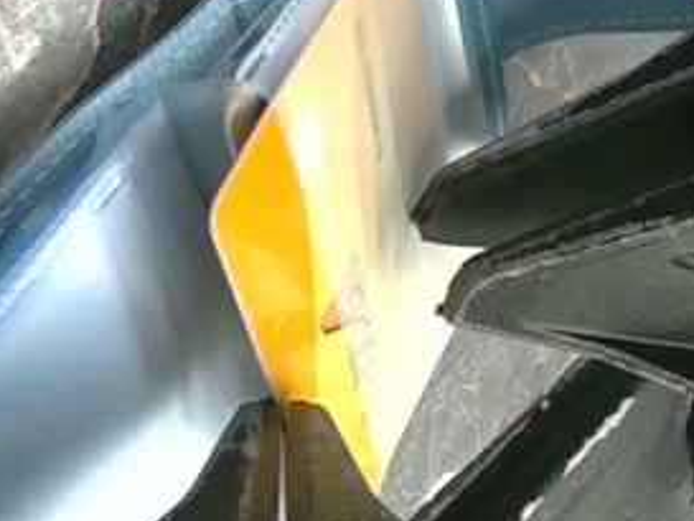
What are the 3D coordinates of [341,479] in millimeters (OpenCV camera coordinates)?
(-1, 22, 112)

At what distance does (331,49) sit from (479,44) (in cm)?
5.0

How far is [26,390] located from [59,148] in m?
0.029

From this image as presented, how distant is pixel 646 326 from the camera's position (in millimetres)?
186

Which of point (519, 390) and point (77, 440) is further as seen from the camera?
point (519, 390)

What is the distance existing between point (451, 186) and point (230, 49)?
5.4cm

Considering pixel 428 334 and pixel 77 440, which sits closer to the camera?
pixel 77 440

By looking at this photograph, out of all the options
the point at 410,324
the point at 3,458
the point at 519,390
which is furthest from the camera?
the point at 519,390

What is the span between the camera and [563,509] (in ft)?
1.037

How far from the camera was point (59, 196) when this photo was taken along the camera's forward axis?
0.424 ft

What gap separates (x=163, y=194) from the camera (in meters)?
0.141

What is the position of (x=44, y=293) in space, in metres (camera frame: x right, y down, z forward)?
(-0.036, 0.004, 0.128)

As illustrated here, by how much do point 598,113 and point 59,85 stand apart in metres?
0.090

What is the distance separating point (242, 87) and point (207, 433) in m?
0.050

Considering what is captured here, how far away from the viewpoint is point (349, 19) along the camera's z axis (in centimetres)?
16.0

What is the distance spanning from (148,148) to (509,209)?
7.3 cm

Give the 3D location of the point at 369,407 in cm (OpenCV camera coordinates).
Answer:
(0.4, 2.4, 17.8)

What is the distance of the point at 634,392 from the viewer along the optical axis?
0.339 meters

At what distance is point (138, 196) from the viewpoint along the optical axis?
137mm

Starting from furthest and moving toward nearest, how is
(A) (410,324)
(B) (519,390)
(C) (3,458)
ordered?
(B) (519,390)
(A) (410,324)
(C) (3,458)

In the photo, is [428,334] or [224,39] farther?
[428,334]

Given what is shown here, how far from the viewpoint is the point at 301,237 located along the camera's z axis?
5.86 inches

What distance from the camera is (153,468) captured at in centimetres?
15.0
